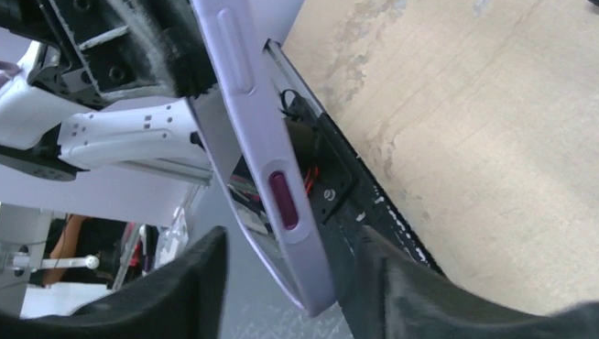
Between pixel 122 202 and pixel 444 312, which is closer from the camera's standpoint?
pixel 444 312

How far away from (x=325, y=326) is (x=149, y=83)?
1.096 feet

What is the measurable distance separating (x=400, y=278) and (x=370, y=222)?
31.2 centimetres

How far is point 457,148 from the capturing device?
335 millimetres

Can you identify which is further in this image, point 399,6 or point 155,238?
point 155,238

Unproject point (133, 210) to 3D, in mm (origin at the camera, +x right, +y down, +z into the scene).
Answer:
(-423, 104, 1002)

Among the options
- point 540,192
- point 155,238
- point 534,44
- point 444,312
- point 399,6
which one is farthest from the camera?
point 155,238

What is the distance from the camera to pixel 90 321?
0.060 m

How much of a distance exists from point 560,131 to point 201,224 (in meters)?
0.665

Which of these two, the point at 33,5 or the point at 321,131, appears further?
the point at 321,131

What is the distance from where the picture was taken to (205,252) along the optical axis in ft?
0.370

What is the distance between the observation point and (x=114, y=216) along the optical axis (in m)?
1.013

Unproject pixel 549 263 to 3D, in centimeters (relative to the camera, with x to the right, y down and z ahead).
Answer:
(16.2, 6.1, 25.5)

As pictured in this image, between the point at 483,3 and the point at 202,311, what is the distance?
352 millimetres

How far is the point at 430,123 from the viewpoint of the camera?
367 mm

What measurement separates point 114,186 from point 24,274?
1.427ft

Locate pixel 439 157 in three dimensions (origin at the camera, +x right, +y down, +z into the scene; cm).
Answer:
(12.2, -1.0, 34.9)

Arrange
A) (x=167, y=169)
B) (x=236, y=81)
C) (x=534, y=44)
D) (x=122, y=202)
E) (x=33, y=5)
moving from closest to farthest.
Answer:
(x=236, y=81)
(x=33, y=5)
(x=534, y=44)
(x=167, y=169)
(x=122, y=202)

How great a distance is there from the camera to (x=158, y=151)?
0.447m

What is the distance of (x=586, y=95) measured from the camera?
0.855 ft

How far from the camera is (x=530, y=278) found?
0.858 feet

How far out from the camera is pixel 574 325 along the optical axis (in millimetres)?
38

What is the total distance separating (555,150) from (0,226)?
4.052 ft
